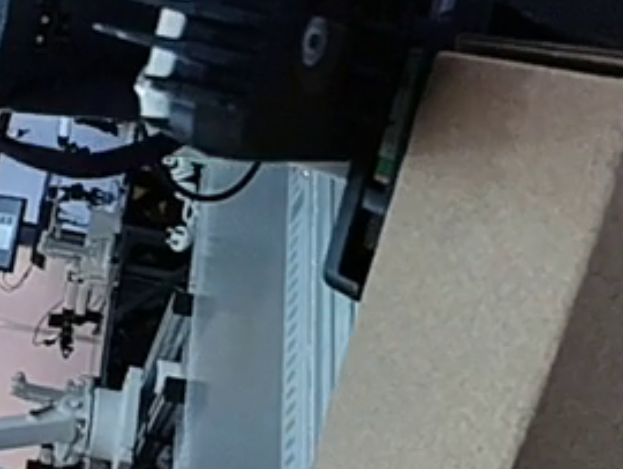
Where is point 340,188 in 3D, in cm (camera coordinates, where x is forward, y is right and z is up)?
(47.8, 1.7, 2.8)

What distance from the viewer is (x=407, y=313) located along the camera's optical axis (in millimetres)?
133

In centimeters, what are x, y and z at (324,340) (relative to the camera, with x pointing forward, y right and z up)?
(44.4, 0.7, -6.0)

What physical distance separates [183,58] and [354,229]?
82 millimetres

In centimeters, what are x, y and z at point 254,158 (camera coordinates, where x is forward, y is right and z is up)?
(10.6, -0.8, 1.0)

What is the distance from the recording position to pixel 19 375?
360.3cm

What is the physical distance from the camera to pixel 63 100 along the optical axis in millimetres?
176

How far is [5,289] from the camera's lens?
3.71 m

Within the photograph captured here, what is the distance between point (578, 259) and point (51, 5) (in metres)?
0.13

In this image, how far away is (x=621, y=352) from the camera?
0.323ft

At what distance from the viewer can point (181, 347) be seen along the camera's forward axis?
98.8 centimetres

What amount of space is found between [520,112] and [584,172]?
0.064 ft

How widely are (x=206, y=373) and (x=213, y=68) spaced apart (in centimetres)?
70.0

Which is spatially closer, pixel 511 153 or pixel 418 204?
pixel 511 153

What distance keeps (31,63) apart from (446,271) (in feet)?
0.35

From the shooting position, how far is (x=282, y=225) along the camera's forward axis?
59.4cm

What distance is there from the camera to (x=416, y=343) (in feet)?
0.42

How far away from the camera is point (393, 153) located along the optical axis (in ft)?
0.52
